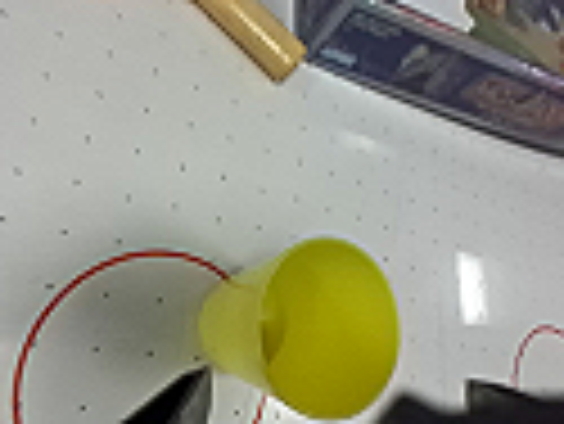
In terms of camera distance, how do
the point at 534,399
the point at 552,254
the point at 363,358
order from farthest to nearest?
1. the point at 552,254
2. the point at 363,358
3. the point at 534,399

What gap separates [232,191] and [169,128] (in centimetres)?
5.1

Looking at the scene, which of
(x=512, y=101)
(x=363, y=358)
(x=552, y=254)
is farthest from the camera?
(x=552, y=254)

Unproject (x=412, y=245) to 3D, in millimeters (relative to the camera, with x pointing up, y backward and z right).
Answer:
(-25, -302, 95)

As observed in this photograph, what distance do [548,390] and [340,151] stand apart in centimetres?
26.1

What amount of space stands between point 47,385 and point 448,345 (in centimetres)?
25.4

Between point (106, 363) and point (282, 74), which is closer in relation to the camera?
point (106, 363)

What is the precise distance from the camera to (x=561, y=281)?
1.261 ft

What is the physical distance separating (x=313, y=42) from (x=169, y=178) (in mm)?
135

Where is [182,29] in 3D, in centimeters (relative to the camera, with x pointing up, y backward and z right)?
(11.2, -24.9, -6.1)

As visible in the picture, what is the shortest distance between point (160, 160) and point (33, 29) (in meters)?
0.090

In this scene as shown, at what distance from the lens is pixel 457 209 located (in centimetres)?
33.6

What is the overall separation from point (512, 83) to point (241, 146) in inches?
8.28

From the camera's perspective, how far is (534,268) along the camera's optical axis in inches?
14.52

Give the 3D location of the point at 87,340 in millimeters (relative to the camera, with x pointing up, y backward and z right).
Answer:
(-60, -187, -90)

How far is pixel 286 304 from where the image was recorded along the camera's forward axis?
0.774 ft

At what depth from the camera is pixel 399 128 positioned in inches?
12.73

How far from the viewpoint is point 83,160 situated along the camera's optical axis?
20.4 centimetres

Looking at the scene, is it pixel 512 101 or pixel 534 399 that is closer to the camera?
pixel 534 399

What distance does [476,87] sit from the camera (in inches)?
12.29

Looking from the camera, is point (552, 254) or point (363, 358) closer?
point (363, 358)

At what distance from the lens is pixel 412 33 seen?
264mm

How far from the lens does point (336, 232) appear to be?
27.1cm
